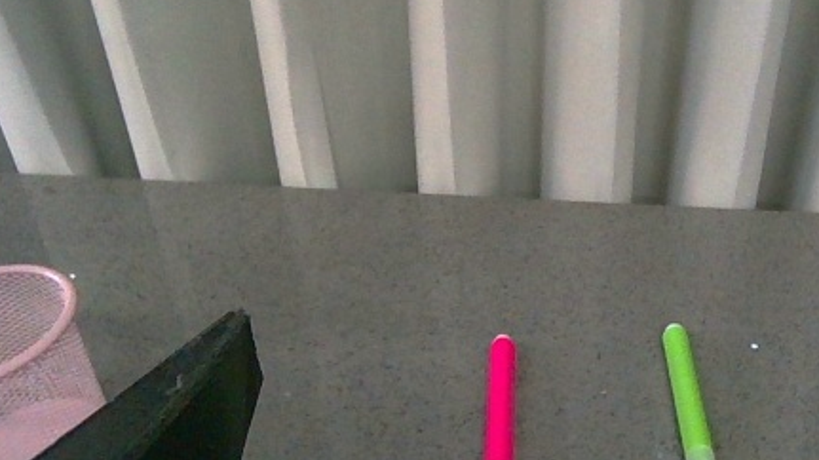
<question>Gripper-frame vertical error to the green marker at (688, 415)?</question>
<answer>It's 264 mm down.</answer>
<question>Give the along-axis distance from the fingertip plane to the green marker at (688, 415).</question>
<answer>The green marker at (688, 415) is 222 mm ahead.</answer>
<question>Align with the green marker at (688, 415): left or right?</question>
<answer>Pretty sure it's right.</answer>
